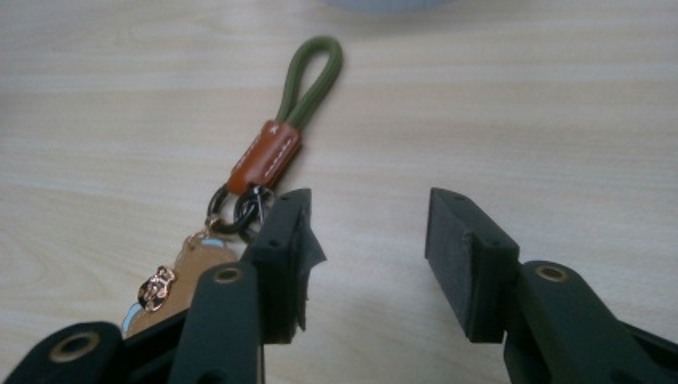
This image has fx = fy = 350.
- Pixel (627,276) and pixel (155,154): which is further from the camera?
= pixel (155,154)
- Distance of pixel (87,146) from the lens in cm? Number only.
= 22.6
- Estimate depth: pixel (350,212). I need it in cm. Number only.
= 14.8
- Compute the depth of pixel (301,341) in camera coordinates. I need it in cm. Number only.
= 12.7
- Of pixel (490,352) and pixel (547,114), which is a longer way from the camera?
= pixel (547,114)
